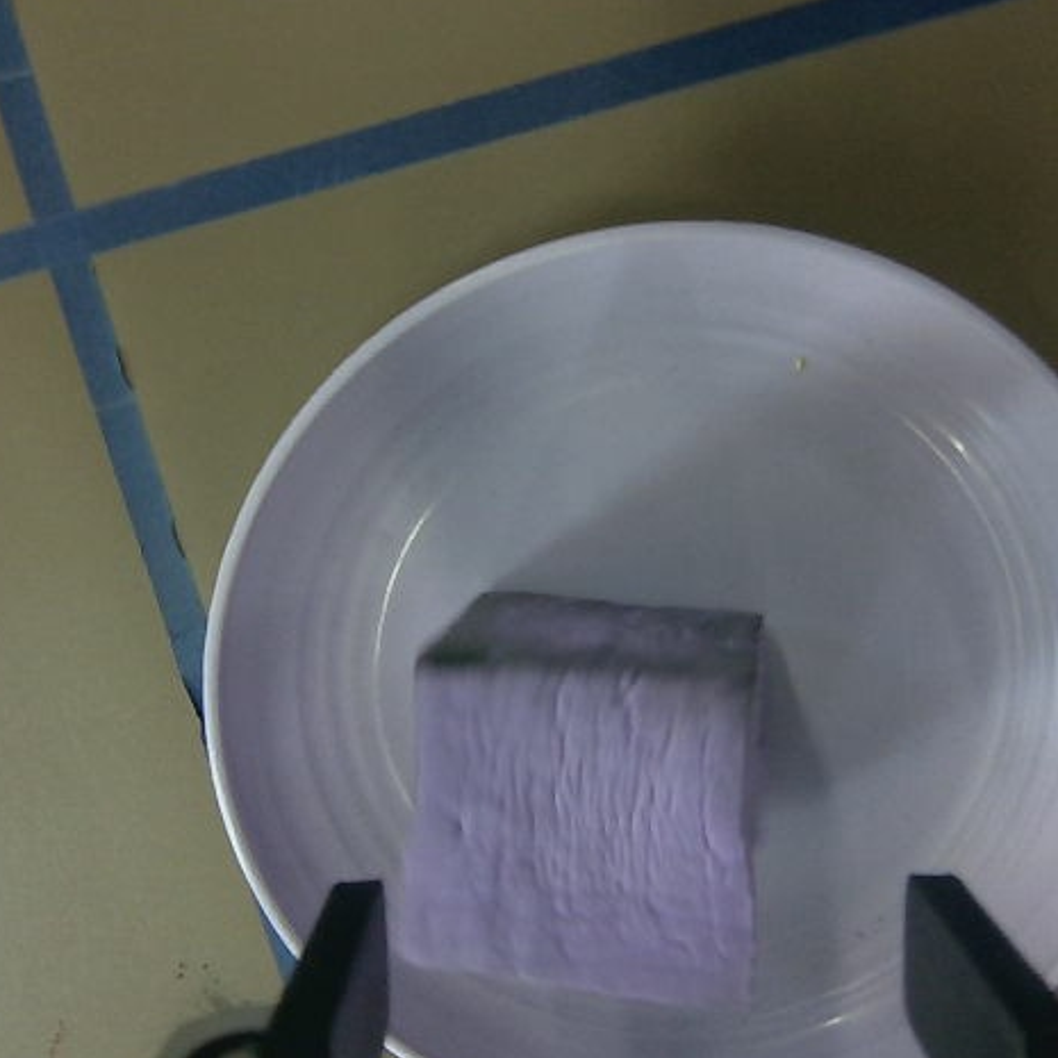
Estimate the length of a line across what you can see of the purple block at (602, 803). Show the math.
Real size ~ 6.2 cm
Edges: (417, 787), (755, 817)
Size in pixels = sqrt((755 - 417)**2 + (817 - 787)**2) = 339 px
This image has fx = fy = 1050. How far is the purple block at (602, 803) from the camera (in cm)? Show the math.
Distance = focal length * real size / size in pixels = 1050 * 6.2 / 339 = 19.2 cm
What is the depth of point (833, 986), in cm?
24.4
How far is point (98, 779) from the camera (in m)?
0.251
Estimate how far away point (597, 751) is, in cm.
18.8
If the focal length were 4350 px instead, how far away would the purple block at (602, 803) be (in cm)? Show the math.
Distance = focal length * real size / size in pixels = 4350 * 6.2 / 339 = 79.6 cm
